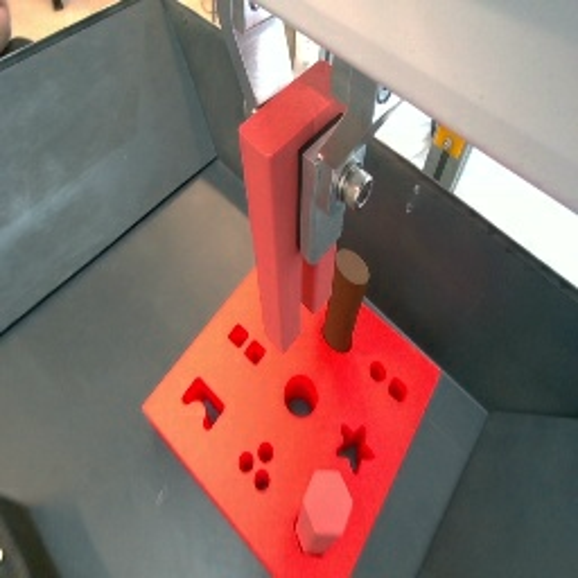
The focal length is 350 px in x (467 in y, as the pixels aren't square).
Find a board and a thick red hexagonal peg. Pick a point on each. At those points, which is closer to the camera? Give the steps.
Board: pixel (249, 407), depth ≈ 36.5 cm
Thick red hexagonal peg: pixel (323, 524), depth ≈ 22.9 cm
Compare the depths: 22.9 < 36.5
Answer: thick red hexagonal peg
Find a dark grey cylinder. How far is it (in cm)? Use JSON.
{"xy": [342, 305], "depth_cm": 33.9}
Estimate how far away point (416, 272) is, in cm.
42.7
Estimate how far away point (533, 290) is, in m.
0.342
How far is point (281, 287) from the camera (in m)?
0.159
